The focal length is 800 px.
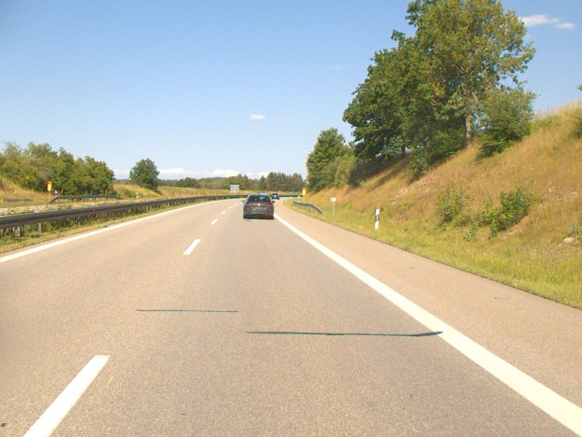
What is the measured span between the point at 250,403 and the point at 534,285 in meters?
8.90

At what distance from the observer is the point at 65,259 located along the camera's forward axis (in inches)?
645

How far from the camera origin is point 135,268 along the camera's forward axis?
1501 centimetres

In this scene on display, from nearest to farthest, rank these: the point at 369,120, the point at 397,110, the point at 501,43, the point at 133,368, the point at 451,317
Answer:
the point at 133,368 → the point at 451,317 → the point at 501,43 → the point at 397,110 → the point at 369,120

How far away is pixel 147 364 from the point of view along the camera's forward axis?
696cm

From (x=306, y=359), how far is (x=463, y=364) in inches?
55.7

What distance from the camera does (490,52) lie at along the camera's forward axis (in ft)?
163

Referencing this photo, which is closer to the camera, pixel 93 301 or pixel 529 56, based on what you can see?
pixel 93 301

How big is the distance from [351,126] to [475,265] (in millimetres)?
62614

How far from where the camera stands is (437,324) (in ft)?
31.4

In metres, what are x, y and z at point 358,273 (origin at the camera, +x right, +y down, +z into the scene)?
(1.29, 1.00, 15.36)

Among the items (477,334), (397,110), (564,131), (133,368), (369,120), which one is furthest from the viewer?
(369,120)

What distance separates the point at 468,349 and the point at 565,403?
6.60ft

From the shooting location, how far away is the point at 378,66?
2973 inches

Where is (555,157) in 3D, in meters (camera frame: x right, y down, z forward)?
(10.69, -2.36, 32.74)

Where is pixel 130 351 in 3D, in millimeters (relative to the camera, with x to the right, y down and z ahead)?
(-1520, 1197, 7548)

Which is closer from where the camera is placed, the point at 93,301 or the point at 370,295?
the point at 93,301

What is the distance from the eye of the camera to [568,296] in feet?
40.3

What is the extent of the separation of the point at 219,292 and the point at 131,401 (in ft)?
20.0

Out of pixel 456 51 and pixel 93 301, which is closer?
pixel 93 301

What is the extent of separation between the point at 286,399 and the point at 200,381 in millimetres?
876

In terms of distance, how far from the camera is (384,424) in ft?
17.6

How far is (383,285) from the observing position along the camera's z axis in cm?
1336
